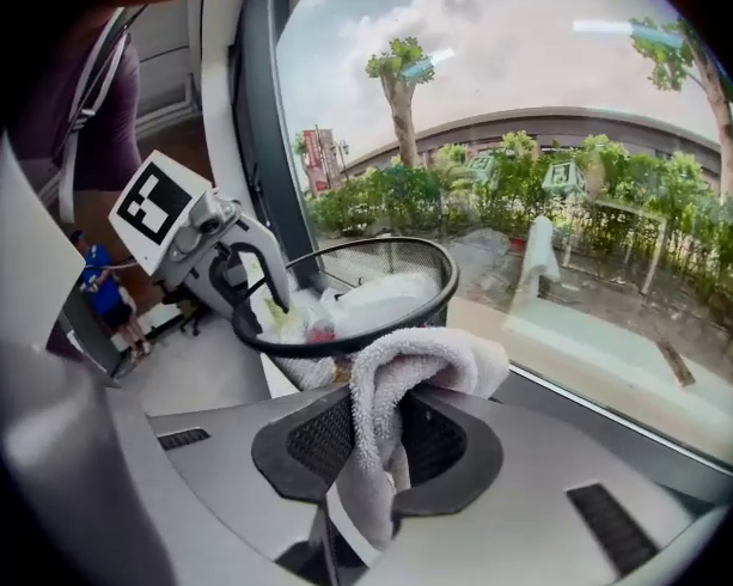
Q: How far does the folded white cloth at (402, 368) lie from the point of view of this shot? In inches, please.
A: Approx. 3.3 in
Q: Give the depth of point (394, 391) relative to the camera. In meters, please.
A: Approx. 0.081 m
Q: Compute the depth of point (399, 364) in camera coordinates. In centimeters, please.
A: Approx. 8.5 cm
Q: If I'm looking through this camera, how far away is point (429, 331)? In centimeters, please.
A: Approx. 8.2 cm
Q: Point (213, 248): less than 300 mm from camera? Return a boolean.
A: True
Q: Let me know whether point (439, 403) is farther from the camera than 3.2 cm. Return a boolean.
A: True
